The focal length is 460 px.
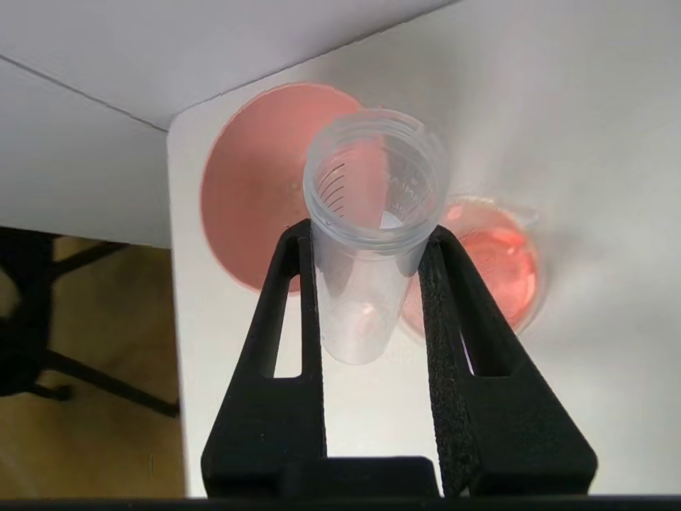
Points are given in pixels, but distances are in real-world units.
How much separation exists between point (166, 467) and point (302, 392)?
149.1 centimetres

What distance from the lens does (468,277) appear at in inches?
4.05

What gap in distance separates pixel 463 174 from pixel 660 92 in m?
0.132

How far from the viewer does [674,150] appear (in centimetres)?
29.2

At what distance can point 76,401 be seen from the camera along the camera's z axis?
1.532 metres

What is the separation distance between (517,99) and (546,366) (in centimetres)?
19.0

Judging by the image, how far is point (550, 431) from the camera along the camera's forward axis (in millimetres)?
70

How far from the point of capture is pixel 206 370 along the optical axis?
16.66 inches

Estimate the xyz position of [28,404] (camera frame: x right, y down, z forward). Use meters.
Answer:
(-1.141, 0.545, 1.632)

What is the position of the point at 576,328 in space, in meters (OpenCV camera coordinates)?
(0.156, 0.048, 0.305)

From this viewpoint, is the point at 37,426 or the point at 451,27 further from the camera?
the point at 37,426

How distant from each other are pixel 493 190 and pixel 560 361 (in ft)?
0.413

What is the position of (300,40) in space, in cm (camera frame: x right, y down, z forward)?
(-3.4, -18.0, 37.9)

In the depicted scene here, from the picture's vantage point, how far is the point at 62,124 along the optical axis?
0.442 meters

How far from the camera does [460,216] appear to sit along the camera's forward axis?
1.120 ft

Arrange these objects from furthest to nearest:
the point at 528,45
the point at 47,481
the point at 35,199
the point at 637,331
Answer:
the point at 47,481 → the point at 35,199 → the point at 528,45 → the point at 637,331

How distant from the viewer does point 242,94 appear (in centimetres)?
43.7

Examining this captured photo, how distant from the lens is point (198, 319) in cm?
43.4

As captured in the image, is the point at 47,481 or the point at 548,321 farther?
the point at 47,481

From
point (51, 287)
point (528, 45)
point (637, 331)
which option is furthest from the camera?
point (51, 287)

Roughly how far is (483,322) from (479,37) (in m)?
0.324

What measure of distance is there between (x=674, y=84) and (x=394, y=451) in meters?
0.314

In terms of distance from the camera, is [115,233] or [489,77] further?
[115,233]
